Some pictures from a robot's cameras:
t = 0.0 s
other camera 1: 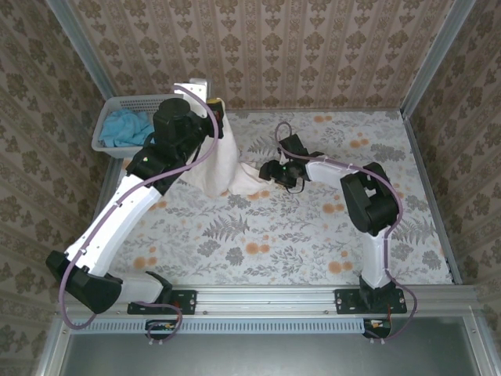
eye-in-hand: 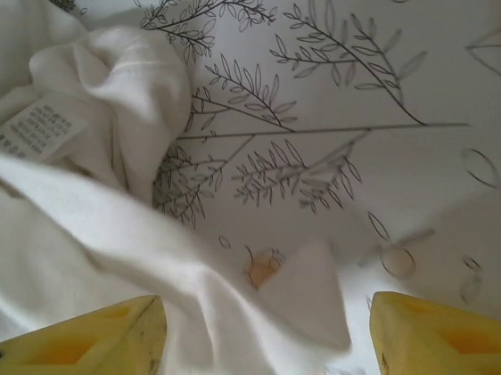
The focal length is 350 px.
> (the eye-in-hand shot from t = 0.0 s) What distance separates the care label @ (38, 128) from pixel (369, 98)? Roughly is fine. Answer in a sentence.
The Euclidean distance from the care label @ (38, 128) to pixel (369, 98) measures 12cm.
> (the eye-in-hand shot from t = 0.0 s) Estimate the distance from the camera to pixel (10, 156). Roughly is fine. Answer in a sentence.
The distance between the lens and pixel (10, 156) is 12cm.
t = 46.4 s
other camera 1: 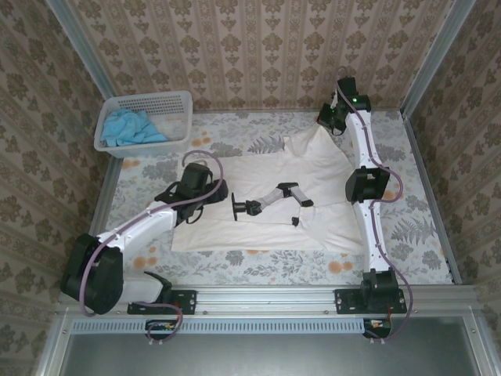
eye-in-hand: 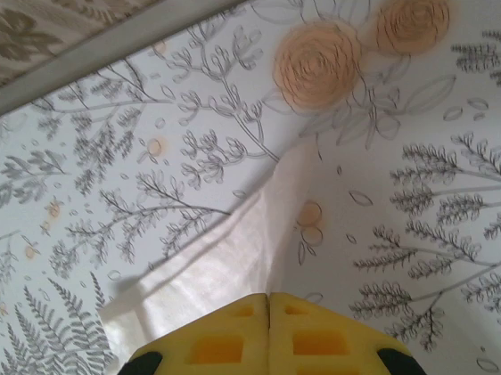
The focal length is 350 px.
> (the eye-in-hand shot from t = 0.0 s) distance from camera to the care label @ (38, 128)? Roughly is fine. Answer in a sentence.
The care label @ (38, 128) has a depth from the camera of 13cm.
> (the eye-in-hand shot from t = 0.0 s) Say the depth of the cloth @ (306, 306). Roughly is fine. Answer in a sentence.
The cloth @ (306, 306) sits 11cm from the camera.
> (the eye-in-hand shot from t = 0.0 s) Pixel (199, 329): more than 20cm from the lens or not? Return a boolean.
false
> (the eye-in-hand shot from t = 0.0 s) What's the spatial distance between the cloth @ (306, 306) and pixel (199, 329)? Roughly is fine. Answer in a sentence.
The cloth @ (306, 306) and pixel (199, 329) sit about 3cm from each other.
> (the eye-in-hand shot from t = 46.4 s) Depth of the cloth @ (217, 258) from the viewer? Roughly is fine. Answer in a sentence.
Along the camera's viewing axis, the cloth @ (217, 258) is 18cm out.
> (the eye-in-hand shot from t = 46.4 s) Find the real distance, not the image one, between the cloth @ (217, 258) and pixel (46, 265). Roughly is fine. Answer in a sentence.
The straight-line distance between the cloth @ (217, 258) and pixel (46, 265) is 14cm.
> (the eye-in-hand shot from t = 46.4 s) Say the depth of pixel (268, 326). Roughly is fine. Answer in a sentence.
The picture puts pixel (268, 326) at a depth of 7cm.
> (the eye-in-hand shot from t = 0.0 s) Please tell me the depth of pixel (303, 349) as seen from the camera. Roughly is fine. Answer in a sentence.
The picture puts pixel (303, 349) at a depth of 10cm.
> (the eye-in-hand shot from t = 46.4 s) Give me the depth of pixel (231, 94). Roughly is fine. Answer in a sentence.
Pixel (231, 94) is at a depth of 17cm.
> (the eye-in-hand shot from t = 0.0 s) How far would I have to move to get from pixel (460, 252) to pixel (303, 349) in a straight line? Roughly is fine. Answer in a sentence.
In the real scene, pixel (460, 252) and pixel (303, 349) are separated by 5cm, point to point.
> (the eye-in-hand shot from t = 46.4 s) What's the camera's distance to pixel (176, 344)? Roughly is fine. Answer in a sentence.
The camera is separated from pixel (176, 344) by 7cm.
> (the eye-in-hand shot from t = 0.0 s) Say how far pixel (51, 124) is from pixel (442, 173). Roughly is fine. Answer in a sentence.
Measured point to point, pixel (51, 124) and pixel (442, 173) are 13cm apart.
